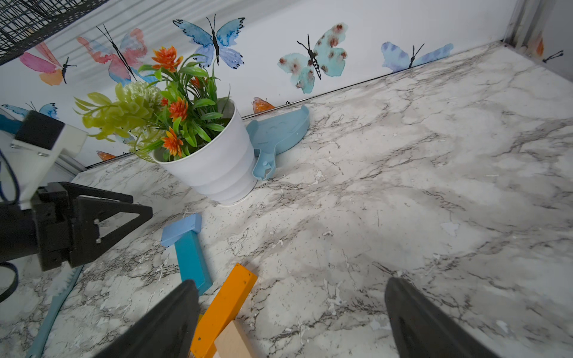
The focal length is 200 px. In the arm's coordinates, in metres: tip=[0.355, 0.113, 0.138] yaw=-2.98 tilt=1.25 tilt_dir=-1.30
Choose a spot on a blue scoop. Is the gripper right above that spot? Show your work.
Blue scoop: at (275, 133)
Where the gripper would land: (333, 338)
Error right in the image ≈ -0.068 m
Error up in the image ≈ 0.316 m
Image right, in the arm's axes = (cos(yaw), sin(yaw)) = (cos(-2.98), sin(-2.98)) = (-0.987, -0.161)
Image up, in the arm's axes = (-sin(yaw), cos(yaw)) = (0.161, -0.987)
Move = error right · image right + error up · image up = -0.068 · (-0.987, -0.161) + 0.316 · (0.161, -0.987) = (0.118, -0.301) m
Goal = tip + move = (0.355, 0.113) + (0.118, -0.301) = (0.473, -0.188) m
Length of the move = √(0.118² + (-0.301)²) = 0.323 m
Lined up (within 0.02 m)? 0.323 ≥ 0.02, so no
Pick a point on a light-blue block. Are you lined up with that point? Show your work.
Light-blue block: at (180, 234)
Where the gripper would land: (333, 338)
Error right in the image ≈ -0.214 m
Error up in the image ≈ 0.125 m
Image right, in the arm's axes = (cos(yaw), sin(yaw)) = (cos(-2.98), sin(-2.98)) = (-0.987, -0.161)
Image up, in the arm's axes = (-sin(yaw), cos(yaw)) = (0.161, -0.987)
Move = error right · image right + error up · image up = -0.214 · (-0.987, -0.161) + 0.125 · (0.161, -0.987) = (0.231, -0.089) m
Goal = tip + move = (0.355, 0.113) + (0.231, -0.089) = (0.586, 0.024) m
Length of the move = √(0.231² + (-0.089)²) = 0.248 m
Lined up (within 0.02 m)? 0.248 ≥ 0.02, so no
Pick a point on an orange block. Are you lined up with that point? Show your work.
Orange block: at (221, 312)
Where the gripper would land: (333, 338)
Error right in the image ≈ -0.117 m
Error up in the image ≈ 0.023 m
Image right, in the arm's axes = (cos(yaw), sin(yaw)) = (cos(-2.98), sin(-2.98)) = (-0.987, -0.161)
Image up, in the arm's axes = (-sin(yaw), cos(yaw)) = (0.161, -0.987)
Move = error right · image right + error up · image up = -0.117 · (-0.987, -0.161) + 0.023 · (0.161, -0.987) = (0.119, -0.004) m
Goal = tip + move = (0.355, 0.113) + (0.119, -0.004) = (0.474, 0.109) m
Length of the move = √(0.119² + (-0.004)²) = 0.119 m
Lined up (within 0.02 m)? 0.119 ≥ 0.02, so no
